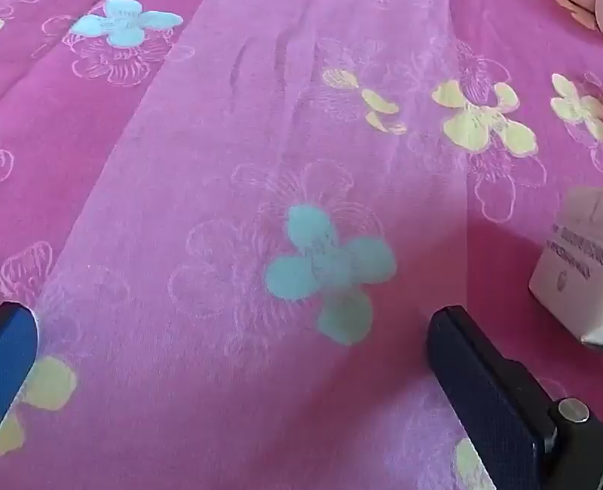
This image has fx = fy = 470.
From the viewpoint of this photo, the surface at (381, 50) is 0.162m away.
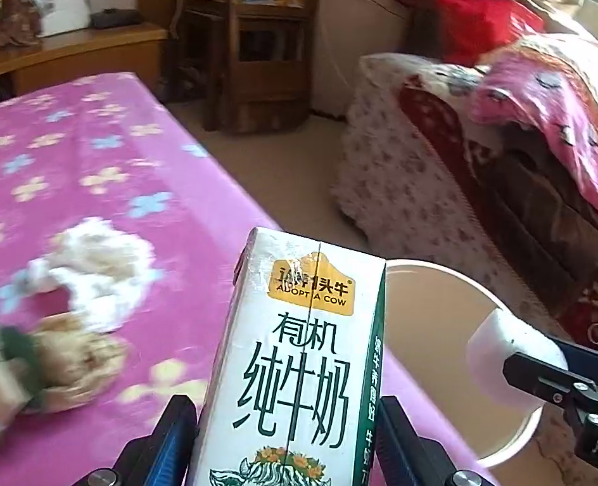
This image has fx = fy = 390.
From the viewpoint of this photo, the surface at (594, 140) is 0.552m away.
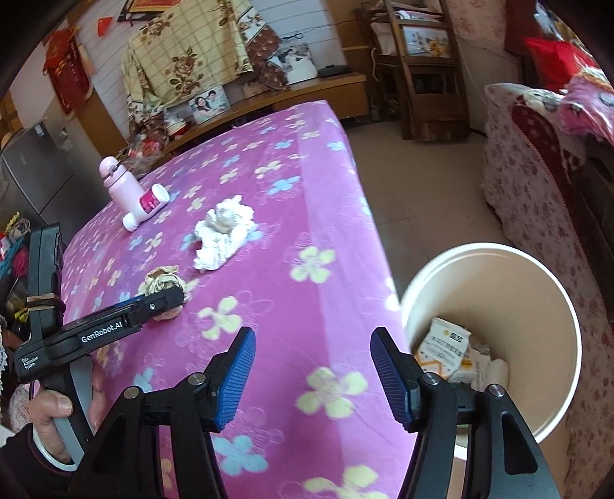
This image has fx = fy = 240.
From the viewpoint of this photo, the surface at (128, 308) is 0.129m away.
